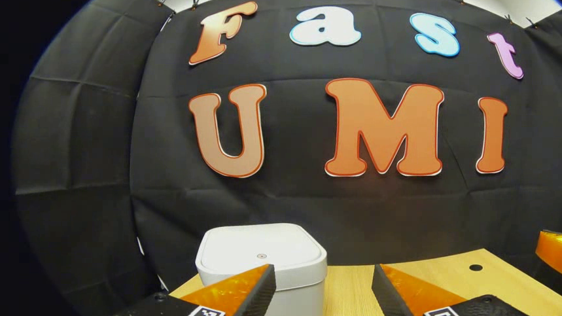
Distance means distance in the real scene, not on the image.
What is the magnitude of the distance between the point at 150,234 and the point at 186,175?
1.212ft

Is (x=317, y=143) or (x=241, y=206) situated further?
(x=241, y=206)

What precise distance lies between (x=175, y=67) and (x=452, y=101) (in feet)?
3.39

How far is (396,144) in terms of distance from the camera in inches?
21.08

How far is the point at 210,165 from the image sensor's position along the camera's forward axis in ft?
2.36

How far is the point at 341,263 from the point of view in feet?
2.16

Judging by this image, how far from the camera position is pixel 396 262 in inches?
23.85

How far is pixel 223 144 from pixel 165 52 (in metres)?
0.57

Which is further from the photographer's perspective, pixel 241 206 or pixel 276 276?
pixel 241 206

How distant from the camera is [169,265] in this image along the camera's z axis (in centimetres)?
75.9

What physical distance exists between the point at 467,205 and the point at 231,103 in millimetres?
896

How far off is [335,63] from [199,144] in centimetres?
54.8

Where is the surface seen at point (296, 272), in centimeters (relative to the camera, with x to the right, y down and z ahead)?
(1.4, 19.0, 26.7)

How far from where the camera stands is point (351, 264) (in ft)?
2.13

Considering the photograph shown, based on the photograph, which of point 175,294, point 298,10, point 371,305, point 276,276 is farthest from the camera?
point 298,10

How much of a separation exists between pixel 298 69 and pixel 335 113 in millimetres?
201

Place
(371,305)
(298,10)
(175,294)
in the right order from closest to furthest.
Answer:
1. (371,305)
2. (175,294)
3. (298,10)

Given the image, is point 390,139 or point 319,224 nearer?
point 390,139

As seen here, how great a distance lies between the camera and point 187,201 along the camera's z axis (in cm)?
74.5

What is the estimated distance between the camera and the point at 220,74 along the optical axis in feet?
2.20

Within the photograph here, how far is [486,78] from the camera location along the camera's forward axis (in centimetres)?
40.6

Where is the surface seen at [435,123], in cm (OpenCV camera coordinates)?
(45.0, -12.5, 49.3)

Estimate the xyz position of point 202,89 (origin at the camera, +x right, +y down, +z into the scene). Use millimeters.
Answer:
(-294, -280, 691)
